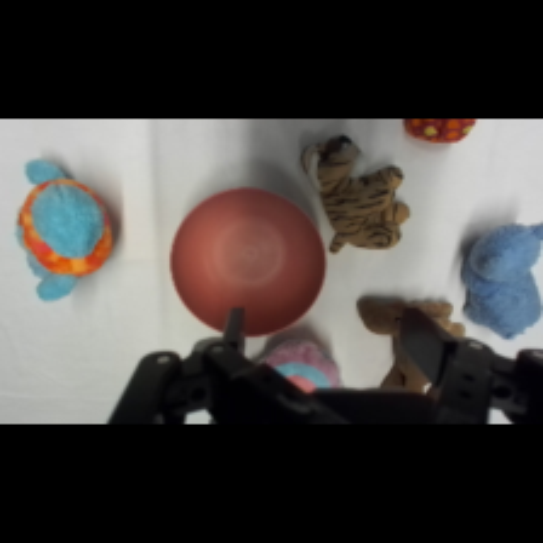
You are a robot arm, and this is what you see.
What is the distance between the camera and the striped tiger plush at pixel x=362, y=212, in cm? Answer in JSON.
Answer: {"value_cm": 31.1}
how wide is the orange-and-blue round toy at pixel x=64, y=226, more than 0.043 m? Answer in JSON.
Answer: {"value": true}
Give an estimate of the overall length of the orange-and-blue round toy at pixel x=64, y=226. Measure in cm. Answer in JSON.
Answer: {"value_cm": 13.5}
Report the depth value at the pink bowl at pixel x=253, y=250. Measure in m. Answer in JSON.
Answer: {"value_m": 0.386}
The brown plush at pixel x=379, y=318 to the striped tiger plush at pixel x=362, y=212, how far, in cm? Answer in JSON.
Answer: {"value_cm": 15.3}
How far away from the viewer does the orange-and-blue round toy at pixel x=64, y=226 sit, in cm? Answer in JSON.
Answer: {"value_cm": 28.6}
